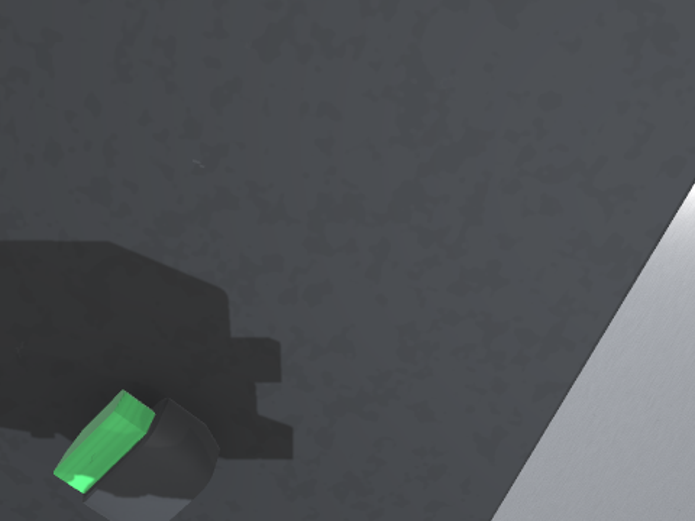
Between the spot at pixel (x=103, y=366) and the spot at pixel (x=110, y=45), the lens is nearest to the spot at pixel (x=110, y=45).
Seen from the camera, the spot at pixel (x=684, y=7) lies at a depth of 0.112 m.
The straight-line distance between the plug located at (x=141, y=460) and the spot at pixel (x=16, y=269) is 0.048 m.
